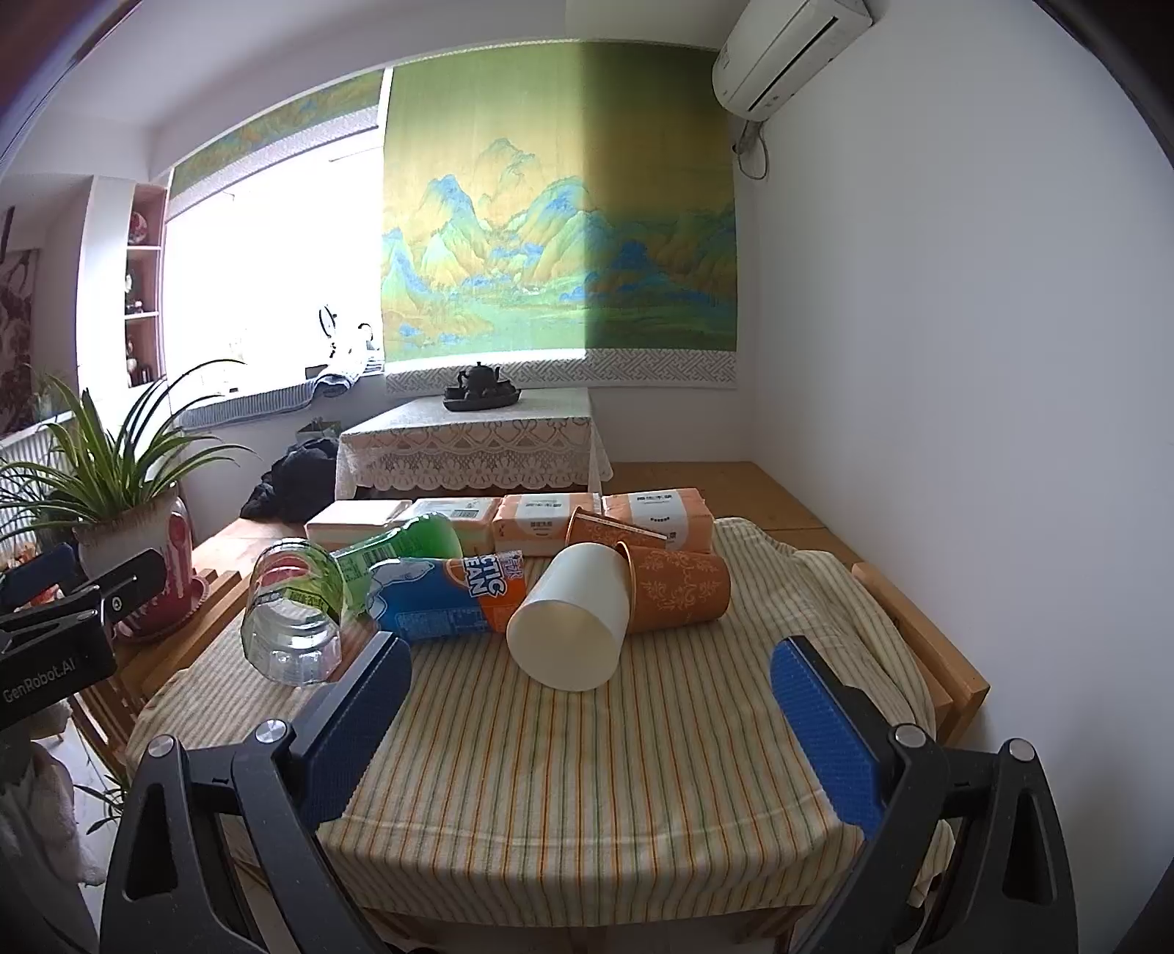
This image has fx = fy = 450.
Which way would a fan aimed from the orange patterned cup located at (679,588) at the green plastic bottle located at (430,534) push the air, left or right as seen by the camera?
Left

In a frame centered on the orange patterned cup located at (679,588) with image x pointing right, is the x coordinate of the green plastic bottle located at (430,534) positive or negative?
Negative

